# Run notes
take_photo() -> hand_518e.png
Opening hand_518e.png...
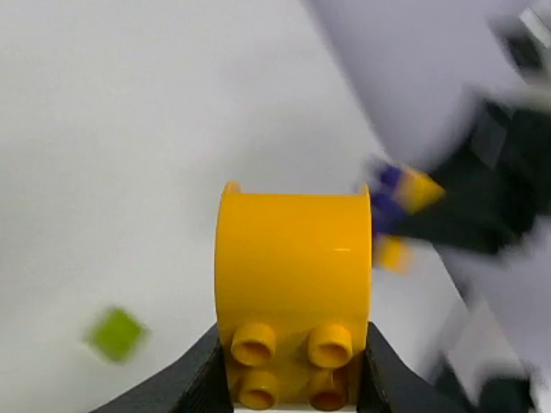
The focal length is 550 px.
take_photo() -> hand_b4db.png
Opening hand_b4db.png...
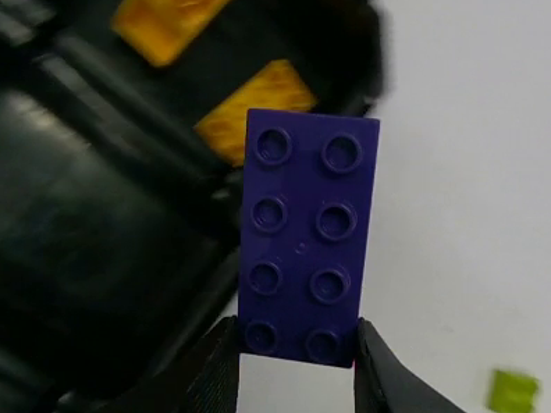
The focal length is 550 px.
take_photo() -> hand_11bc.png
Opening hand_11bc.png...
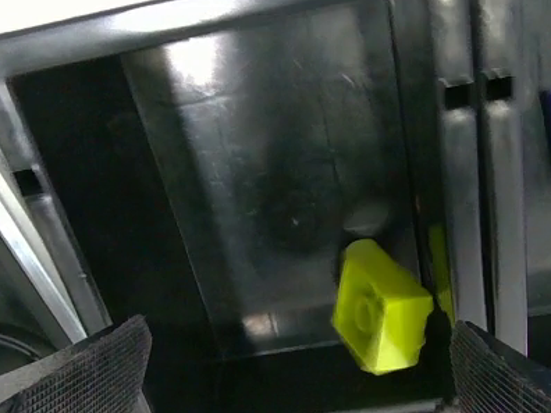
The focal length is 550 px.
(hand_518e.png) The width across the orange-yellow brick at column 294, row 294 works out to 3.1 cm.
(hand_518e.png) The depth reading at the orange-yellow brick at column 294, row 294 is 10.9 cm.
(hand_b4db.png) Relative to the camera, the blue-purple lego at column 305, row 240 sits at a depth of 13.0 cm.
